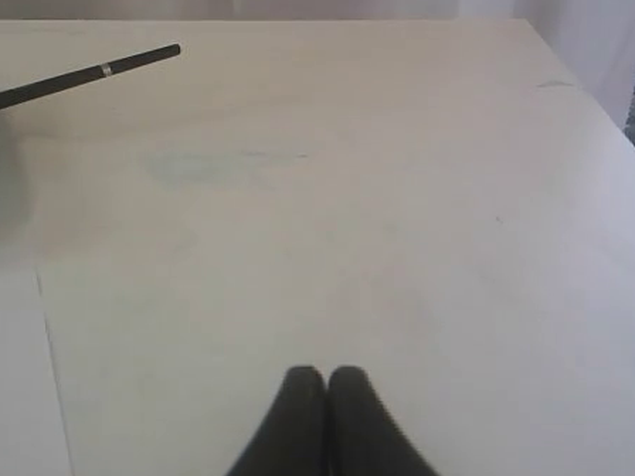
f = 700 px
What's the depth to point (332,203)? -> 43.5 centimetres
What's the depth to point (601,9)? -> 77.4 centimetres
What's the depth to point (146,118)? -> 52.5 centimetres
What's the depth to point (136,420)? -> 30.0 centimetres
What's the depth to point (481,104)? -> 55.0 centimetres
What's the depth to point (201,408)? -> 30.5 centimetres
